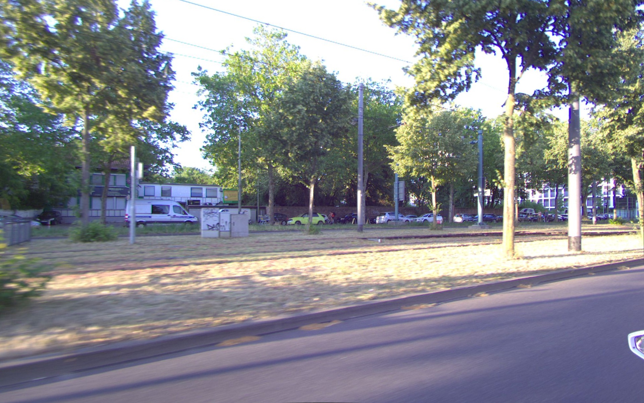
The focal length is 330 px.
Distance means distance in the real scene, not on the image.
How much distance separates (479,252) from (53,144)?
25741mm

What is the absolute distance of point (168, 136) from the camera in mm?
27136

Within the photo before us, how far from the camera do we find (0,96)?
22.6 meters

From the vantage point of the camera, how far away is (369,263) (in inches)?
318

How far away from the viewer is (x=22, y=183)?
113 ft

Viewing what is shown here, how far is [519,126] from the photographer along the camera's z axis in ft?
31.1

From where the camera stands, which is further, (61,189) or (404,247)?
(61,189)

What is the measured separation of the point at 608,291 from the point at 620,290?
0.32 metres

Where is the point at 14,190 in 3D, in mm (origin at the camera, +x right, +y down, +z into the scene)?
(-29505, -1229, 31429)

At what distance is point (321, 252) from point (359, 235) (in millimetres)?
6982

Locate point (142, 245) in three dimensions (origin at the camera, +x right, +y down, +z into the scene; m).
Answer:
(-6.30, 1.37, 11.43)

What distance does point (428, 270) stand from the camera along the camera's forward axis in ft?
22.9

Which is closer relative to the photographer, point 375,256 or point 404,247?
point 375,256

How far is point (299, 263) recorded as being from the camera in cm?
794

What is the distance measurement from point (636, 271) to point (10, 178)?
44193 mm

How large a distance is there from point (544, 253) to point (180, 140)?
2578 cm

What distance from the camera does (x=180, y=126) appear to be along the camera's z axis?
26.2 meters

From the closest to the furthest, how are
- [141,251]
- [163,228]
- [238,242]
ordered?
1. [141,251]
2. [238,242]
3. [163,228]

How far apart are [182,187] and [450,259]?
72688 mm

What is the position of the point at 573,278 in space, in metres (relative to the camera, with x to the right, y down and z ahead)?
(5.25, 1.52, 6.96)

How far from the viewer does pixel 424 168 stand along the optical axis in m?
23.1

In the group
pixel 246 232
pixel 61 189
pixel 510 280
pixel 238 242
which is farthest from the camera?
pixel 61 189
